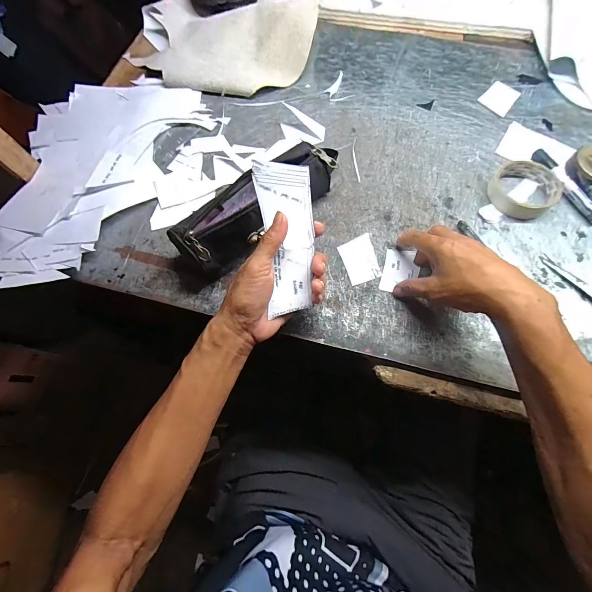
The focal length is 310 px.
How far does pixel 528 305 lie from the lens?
26.5cm

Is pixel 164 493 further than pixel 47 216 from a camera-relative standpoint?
No

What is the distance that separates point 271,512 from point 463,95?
0.721 meters

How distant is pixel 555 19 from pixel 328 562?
93.0 centimetres

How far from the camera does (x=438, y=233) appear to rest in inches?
14.30

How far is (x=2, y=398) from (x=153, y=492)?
3.867 feet

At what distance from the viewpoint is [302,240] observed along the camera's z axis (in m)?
0.334

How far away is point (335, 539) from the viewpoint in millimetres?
371

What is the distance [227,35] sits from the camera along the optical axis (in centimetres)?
57.1

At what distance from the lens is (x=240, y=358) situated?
0.325 m

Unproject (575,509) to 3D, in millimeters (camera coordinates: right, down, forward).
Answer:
(222, 170, 249)

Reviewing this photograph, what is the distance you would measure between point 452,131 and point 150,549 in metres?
0.667

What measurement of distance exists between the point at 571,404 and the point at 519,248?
0.773ft

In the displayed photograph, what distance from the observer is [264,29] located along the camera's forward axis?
55.6cm

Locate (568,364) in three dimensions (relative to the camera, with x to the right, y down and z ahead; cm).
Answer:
(21.9, 5.5, 25.2)

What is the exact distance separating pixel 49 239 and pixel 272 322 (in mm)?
325

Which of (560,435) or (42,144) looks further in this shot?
(42,144)

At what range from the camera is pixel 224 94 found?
526 millimetres

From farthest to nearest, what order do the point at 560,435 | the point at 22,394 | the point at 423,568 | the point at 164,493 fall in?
1. the point at 22,394
2. the point at 423,568
3. the point at 164,493
4. the point at 560,435

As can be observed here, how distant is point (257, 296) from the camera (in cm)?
30.4

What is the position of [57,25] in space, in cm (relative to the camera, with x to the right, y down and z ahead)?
(-85.7, -97.2, 112.9)

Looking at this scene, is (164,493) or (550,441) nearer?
(550,441)

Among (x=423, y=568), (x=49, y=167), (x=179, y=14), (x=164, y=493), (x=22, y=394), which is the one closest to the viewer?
(x=164, y=493)
